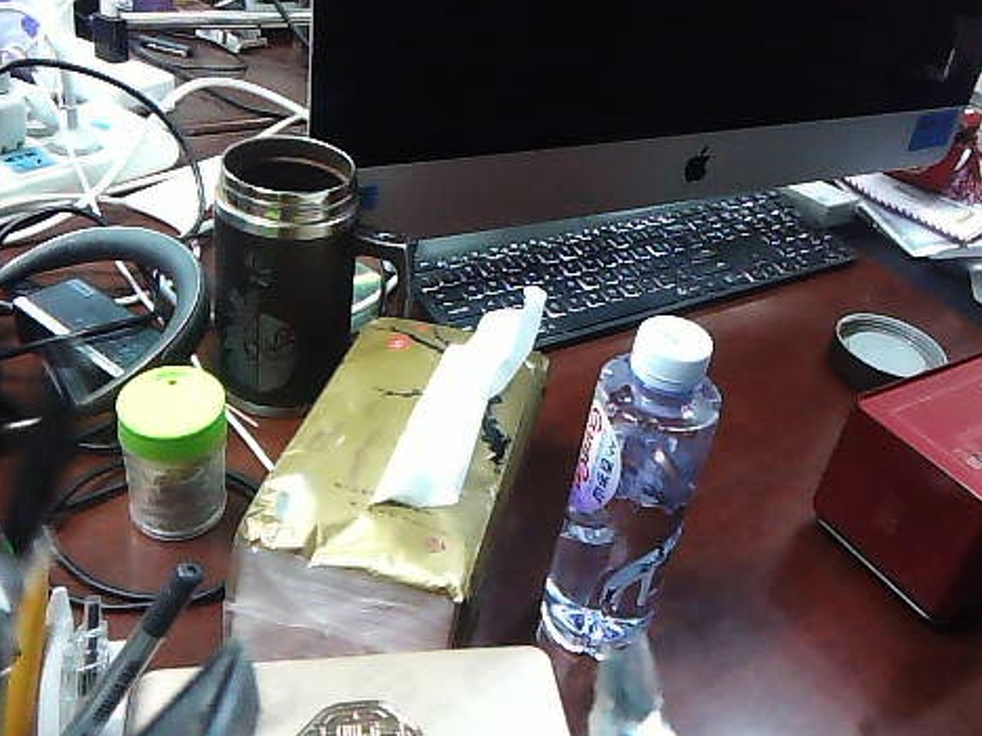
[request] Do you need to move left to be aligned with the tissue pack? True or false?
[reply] True
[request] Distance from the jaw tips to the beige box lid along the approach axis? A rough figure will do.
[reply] 16 centimetres along the approach axis.
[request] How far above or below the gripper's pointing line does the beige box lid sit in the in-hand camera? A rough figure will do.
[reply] Offset is 23 centimetres down.
